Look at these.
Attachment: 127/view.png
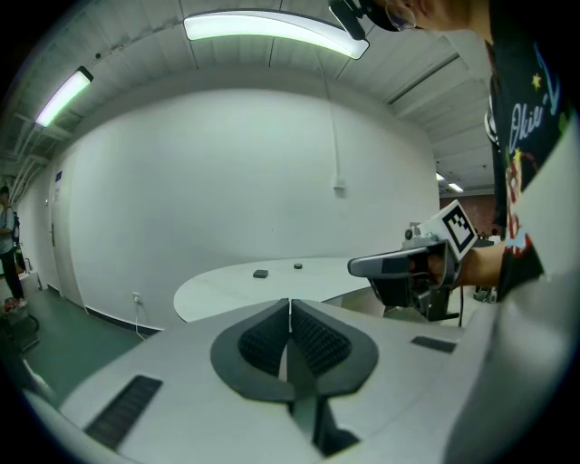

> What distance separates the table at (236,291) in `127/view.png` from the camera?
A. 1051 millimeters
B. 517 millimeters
B
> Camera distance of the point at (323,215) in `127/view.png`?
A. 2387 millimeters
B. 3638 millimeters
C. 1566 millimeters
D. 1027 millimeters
D
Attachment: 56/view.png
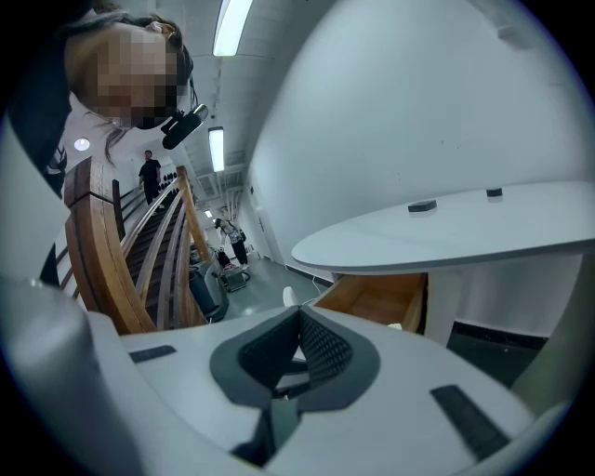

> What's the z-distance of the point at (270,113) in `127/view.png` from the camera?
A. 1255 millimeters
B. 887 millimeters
B
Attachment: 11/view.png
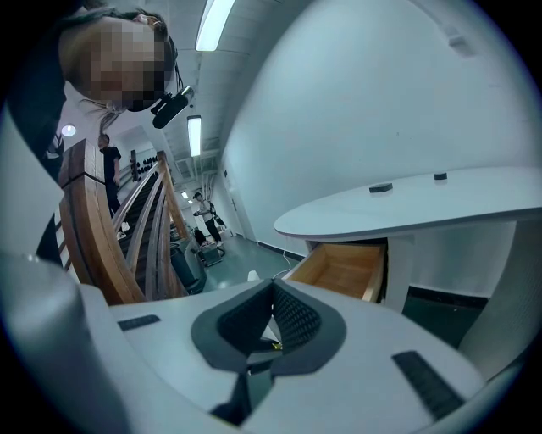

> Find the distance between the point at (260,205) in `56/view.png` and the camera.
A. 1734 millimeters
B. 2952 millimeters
B
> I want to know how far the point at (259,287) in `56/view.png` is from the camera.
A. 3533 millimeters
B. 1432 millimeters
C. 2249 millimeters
C
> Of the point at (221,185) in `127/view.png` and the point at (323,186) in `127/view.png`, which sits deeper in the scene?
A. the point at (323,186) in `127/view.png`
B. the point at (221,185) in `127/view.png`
A
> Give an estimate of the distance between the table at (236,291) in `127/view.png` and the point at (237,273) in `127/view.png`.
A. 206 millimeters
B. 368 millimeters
A
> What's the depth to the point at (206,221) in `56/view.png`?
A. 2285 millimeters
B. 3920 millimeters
B
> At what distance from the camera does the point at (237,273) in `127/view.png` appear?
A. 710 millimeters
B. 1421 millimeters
A
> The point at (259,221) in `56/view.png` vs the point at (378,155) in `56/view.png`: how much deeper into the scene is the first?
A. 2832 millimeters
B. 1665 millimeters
A
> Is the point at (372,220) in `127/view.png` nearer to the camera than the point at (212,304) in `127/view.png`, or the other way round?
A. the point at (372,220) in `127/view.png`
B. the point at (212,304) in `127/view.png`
B
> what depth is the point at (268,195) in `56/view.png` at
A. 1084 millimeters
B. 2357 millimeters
B
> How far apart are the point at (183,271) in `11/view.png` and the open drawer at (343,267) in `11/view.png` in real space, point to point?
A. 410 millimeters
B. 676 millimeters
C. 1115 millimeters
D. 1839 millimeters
D
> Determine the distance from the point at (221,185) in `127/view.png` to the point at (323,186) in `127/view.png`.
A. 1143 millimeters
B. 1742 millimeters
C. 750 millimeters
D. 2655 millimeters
C
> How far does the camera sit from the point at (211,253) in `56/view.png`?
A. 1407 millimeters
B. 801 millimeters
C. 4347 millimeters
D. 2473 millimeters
D
